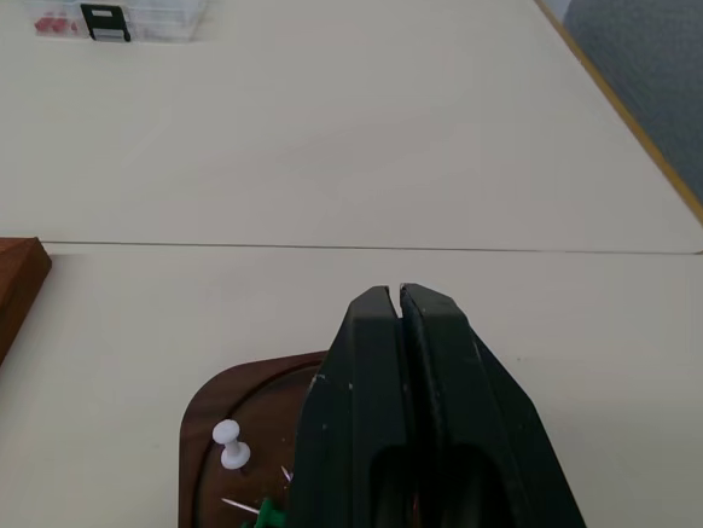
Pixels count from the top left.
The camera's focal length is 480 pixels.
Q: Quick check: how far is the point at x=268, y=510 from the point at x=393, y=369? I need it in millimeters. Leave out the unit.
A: 87
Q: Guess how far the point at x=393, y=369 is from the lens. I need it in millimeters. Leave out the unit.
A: 65
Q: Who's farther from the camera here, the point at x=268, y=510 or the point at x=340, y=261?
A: point at x=340, y=261
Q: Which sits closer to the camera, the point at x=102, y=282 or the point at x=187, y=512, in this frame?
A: point at x=187, y=512
